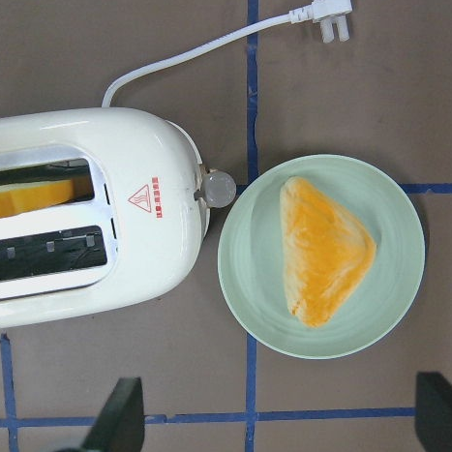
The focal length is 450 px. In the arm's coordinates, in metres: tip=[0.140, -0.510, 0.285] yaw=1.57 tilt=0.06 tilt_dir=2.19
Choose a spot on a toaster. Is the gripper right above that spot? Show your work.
Toaster: pixel (70, 212)
Where the gripper would land: (242, 259)
Gap right in the picture ≈ -0.112 m
Gap up in the picture ≈ 0.057 m
Picture right, in the arm's axes = (cos(yaw), sin(yaw)) = (cos(1.57), sin(1.57)) = (0.001, 1.000)
Picture up, in the arm's axes = (-sin(yaw), cos(yaw)) = (-1.000, 0.001)
Move = gap right * picture right + gap up * picture up = -0.112 * (0.001, 1.000) + 0.057 * (-1.000, 0.001) = (-0.057, -0.112) m
New position = tip + move = (0.140, -0.510) + (-0.057, -0.112) = (0.083, -0.622) m
Length of the move = sqrt((-0.057)^2 + (-0.112)^2) = 0.126 m
Lined up (within 0.02 m)? 0.126 >= 0.02, so no
